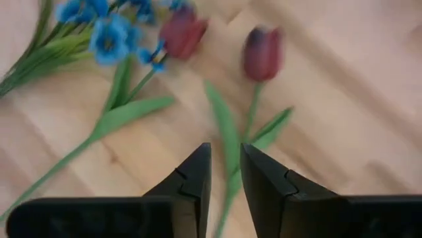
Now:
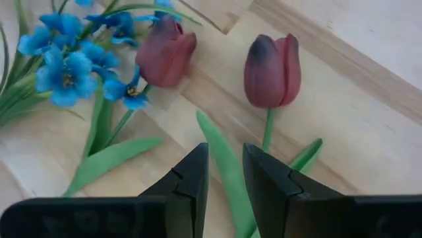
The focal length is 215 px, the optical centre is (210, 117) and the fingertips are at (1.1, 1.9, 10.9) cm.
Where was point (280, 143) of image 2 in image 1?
[262, 108]
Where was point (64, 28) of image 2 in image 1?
[95, 2]
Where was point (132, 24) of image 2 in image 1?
[154, 5]
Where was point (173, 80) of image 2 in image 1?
[187, 54]
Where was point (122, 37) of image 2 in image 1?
[145, 15]
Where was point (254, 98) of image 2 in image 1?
[247, 74]
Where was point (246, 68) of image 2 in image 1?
[243, 50]
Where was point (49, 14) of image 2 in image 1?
out of view
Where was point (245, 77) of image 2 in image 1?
[242, 56]
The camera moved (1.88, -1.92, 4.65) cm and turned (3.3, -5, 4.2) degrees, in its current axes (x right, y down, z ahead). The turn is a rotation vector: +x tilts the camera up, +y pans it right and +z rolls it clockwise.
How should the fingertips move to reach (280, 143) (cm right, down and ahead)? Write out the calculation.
In image 1: (262, 108)
Lens distortion: small
With the camera's turn undone = (262, 108) rotated by (-3.3, 5, -4.2) degrees = (282, 116)
Parallax in y = 116 - 143 = -27 px
Pixels from centre = 116 - 117 = -1 px
Depth = (focal length · move down - pixels from centre · move ahead) / parallax = (215 · (-1.92) - (-1) · 4.65) / (-27) = (-412.8 - (-4.65)) / (-27) = -408.15 / (-27) = 15.1 cm
Right of the camera = (x - centre x) · depth / focal length = (280 - 210) · 15.1 / 215 = 4.9 cm
Down from the camera = (y - centre y) · depth / focal length = (143 - 117) · 15.1 / 215 = 1.8 cm
From the fingertips = (right, down, depth) - fingertips = (4.9, 1.8, 15.1) - (1.1, 1.9, 10.9) = (3.8, -0.1, 4.2) cm
Would closing now pinch that exact spot? no
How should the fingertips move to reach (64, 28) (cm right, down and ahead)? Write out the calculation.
In image 1: (95, 2)
Lens distortion: small
With the camera's turn undone = (95, 2) rotated by (-3.3, 5, -4.2) degrees = (114, 29)
Parallax in x = 114 - 64 = 50 px
Pixels from centre = 114 - 210 = -96 px
Depth = (focal length · move right - pixels from centre · move ahead) / parallax = (215 · 1.88 - (-96) · 4.65) / 50 = (404.2 - (-446.4)) / 50 = 850.6 / 50 = 17.0 cm
Right of the camera = (x - centre x) · depth / focal length = (64 - 210) · 17.0 / 215 = -11.5 cm
Down from the camera = (y - centre y) · depth / focal length = (28 - 117) · 17.0 / 215 = -7.0 cm
From the fingertips = (right, down, depth) - fingertips = (-11.5, -7.0, 17.0) - (1.1, 1.9, 10.9) = (-12.6, -8.9, 6.1) cm
Would closing now pinch that exact spot? no
